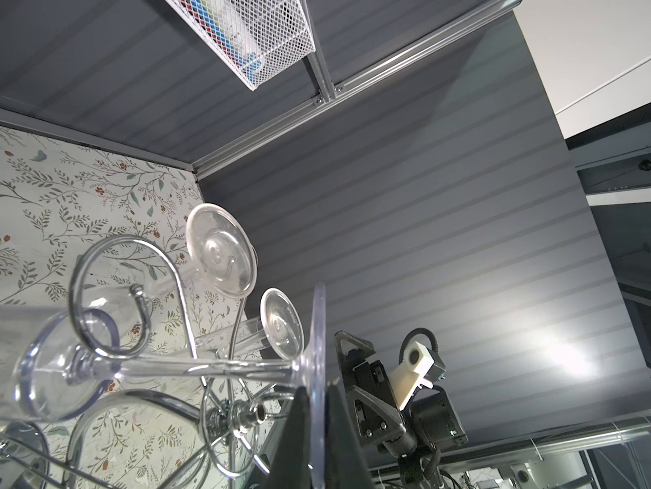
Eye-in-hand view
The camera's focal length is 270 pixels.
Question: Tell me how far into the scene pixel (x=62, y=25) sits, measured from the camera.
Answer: 337mm from the camera.

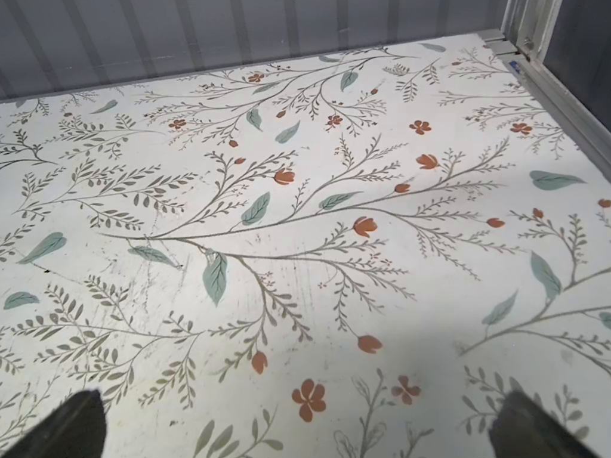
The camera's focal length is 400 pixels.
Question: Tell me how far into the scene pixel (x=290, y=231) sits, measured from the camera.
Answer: 267mm from the camera.

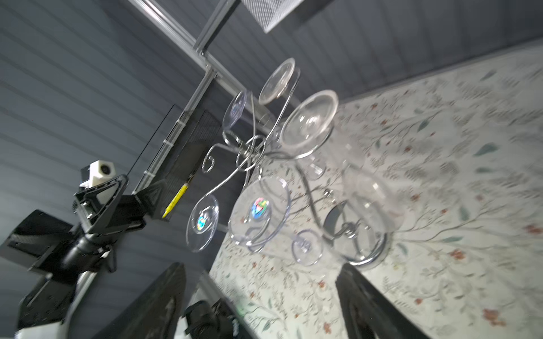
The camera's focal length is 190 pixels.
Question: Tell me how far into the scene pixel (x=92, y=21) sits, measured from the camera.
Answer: 618mm from the camera.

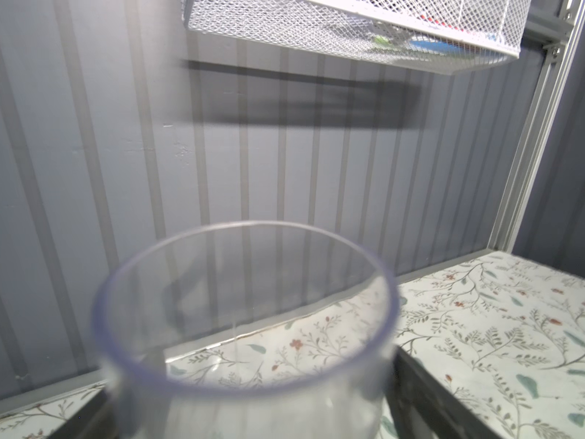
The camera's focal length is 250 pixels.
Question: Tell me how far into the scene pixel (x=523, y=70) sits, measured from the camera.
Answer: 567mm from the camera.

